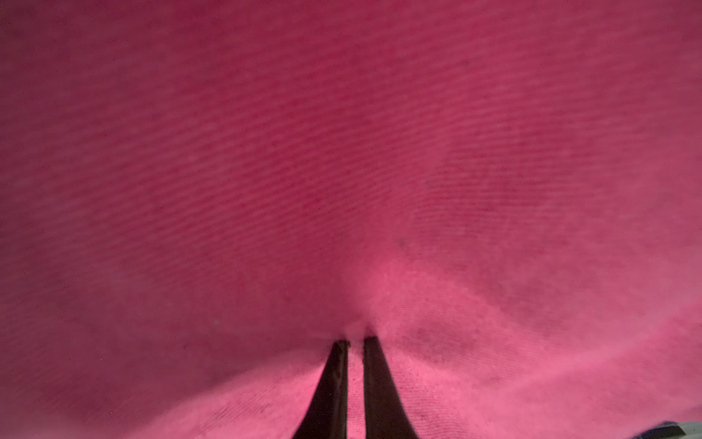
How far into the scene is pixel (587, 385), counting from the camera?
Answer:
roughly 4.0 inches
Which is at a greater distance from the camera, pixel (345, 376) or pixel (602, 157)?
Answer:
pixel (345, 376)
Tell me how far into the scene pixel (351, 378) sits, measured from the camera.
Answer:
roughly 3.9 inches
